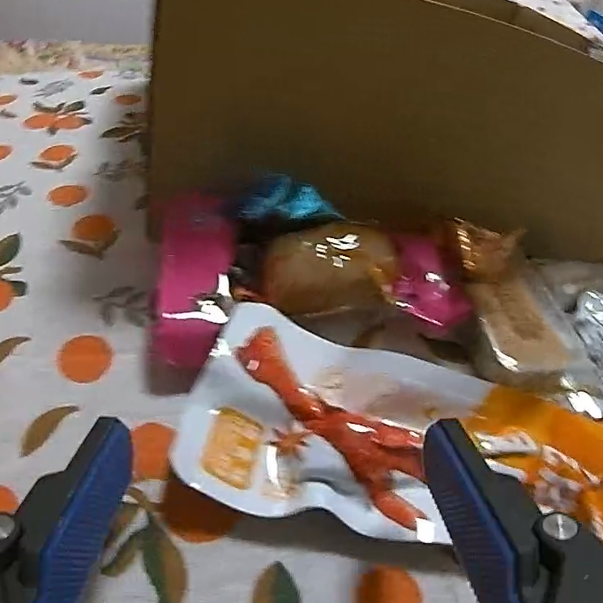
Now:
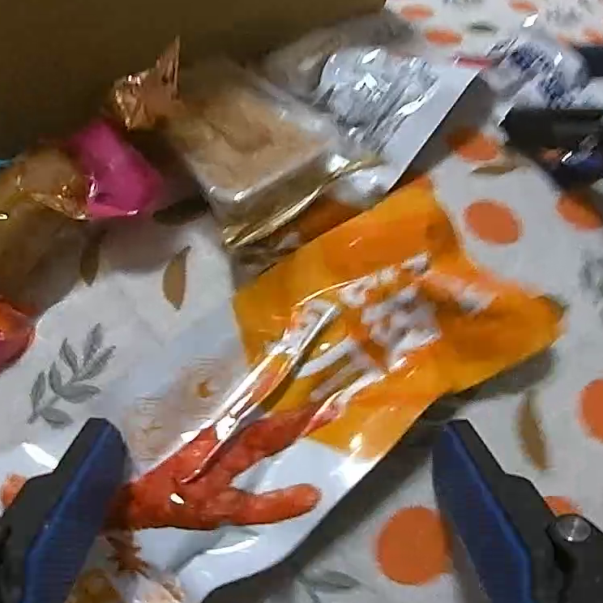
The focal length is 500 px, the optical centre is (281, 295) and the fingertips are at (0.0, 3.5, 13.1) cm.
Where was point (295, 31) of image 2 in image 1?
[558, 251]
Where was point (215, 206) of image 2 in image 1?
[486, 363]
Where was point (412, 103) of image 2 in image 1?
out of view
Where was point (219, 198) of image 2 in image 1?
[499, 361]
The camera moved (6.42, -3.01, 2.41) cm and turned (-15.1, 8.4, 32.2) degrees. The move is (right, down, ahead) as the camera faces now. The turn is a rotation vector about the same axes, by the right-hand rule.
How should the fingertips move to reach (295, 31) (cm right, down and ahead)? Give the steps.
Same point in image 1: (558, 251)
Lens distortion: too large to triangulate
Depth ≈ 23.5 cm
Right of the camera ≈ 0.7 cm
Down from the camera ≈ -13.8 cm
From the fingertips = (right, down, depth) - fingertips = (0.7, -13.8, 23.5) - (0.0, 3.5, 13.1) = (0.7, -17.3, 10.4) cm
Between the fingers? no
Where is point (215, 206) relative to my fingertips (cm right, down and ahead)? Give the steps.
Same point in image 1: (486, 363)
Lens distortion: too large to triangulate
Depth ≈ 15.7 cm
Right of the camera = (x - centre x) × depth / focal length = (215 - 281) × 15.7 / 500 = -2.1 cm
Down from the camera = (y - centre y) × depth / focal length = (206 - 295) × 15.7 / 500 = -2.8 cm
From the fingertips = (right, down, depth) - fingertips = (-2.1, -2.8, 15.7) - (0.0, 3.5, 13.1) = (-2.1, -6.3, 2.6) cm
Between the fingers? no
